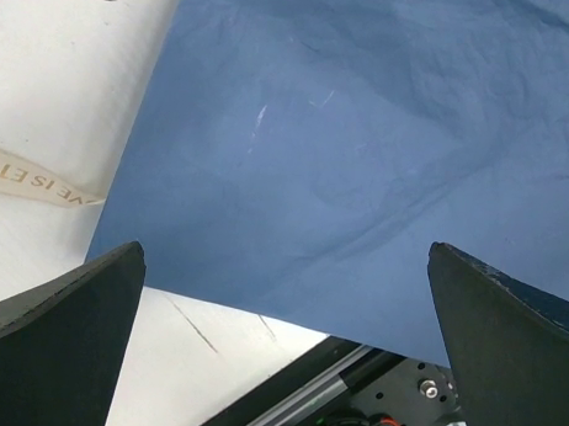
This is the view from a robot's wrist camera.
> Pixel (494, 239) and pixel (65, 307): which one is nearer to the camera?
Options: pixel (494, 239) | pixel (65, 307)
pixel (65, 307)
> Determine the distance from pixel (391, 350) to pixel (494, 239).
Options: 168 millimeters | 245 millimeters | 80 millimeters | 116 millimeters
116 millimeters
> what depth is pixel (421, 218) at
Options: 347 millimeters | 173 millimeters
347 millimeters
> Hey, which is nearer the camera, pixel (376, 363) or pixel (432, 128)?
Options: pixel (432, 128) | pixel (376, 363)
pixel (432, 128)
